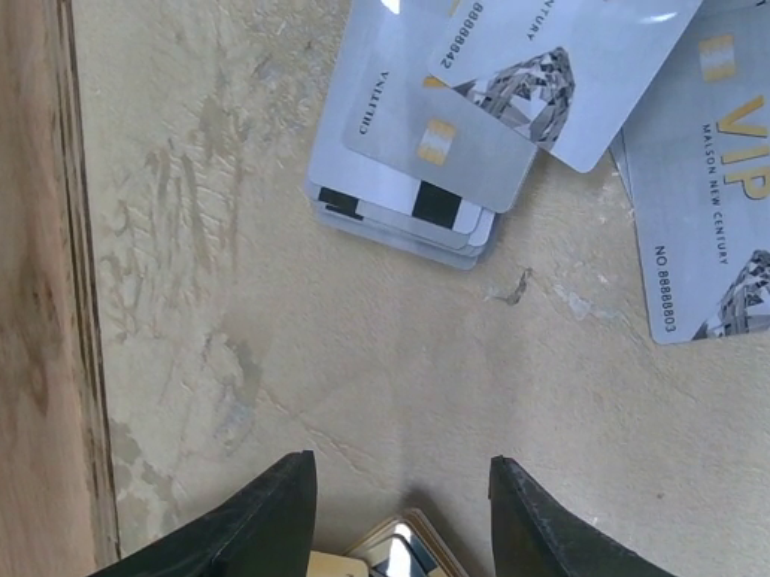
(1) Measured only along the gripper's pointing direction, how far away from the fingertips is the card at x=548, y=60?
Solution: 8.5 cm.
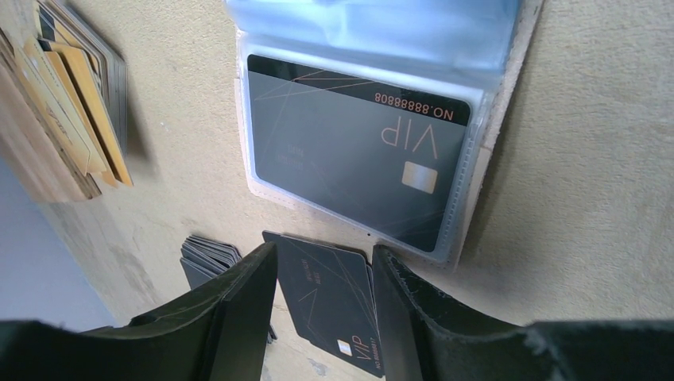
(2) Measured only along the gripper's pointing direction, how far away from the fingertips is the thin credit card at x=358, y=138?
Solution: 1.1 cm.
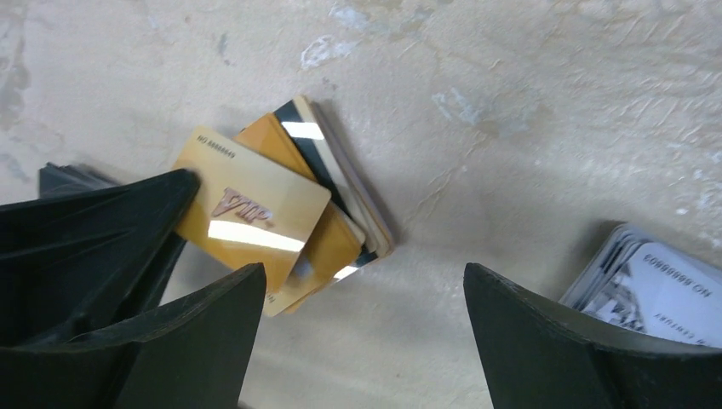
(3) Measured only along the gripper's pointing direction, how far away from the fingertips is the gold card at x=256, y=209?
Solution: 4.0 cm.
